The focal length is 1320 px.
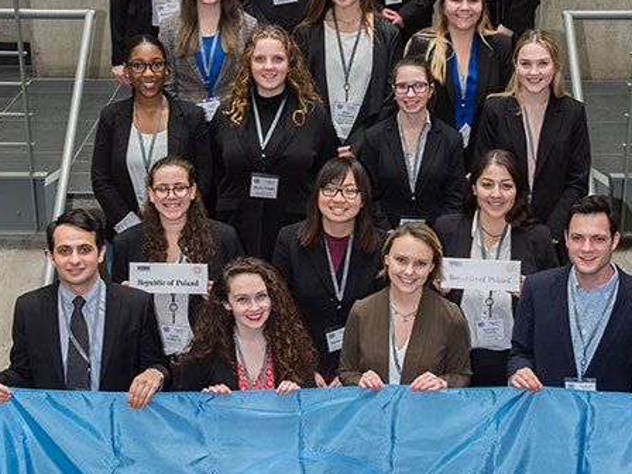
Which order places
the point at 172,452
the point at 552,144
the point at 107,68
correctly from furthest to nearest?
the point at 107,68 → the point at 552,144 → the point at 172,452

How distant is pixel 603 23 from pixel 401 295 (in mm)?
5010

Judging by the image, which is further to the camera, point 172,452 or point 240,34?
point 240,34

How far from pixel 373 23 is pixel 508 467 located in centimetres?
248

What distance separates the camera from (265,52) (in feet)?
19.1

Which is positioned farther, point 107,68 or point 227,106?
point 107,68

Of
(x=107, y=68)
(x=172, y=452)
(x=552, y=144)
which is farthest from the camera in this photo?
(x=107, y=68)

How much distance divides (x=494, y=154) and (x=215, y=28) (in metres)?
1.64

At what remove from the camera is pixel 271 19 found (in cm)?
679

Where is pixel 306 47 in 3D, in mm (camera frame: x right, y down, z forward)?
(-44, -912, 6344)

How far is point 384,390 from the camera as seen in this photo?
16.1 ft

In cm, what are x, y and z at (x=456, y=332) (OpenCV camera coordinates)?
(54, 37, 508)

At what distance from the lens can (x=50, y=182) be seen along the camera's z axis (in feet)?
23.9

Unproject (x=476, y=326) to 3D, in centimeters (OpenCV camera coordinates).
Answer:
(66, 37, 545)

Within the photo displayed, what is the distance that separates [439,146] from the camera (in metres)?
5.88

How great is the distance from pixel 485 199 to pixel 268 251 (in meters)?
1.22

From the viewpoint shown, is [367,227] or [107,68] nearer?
[367,227]

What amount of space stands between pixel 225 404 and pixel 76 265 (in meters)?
0.76

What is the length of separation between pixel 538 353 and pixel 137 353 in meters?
1.54

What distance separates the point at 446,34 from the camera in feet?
20.5

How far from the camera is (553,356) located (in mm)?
5033

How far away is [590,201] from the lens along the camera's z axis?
4938mm

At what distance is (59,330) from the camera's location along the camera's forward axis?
4998 mm
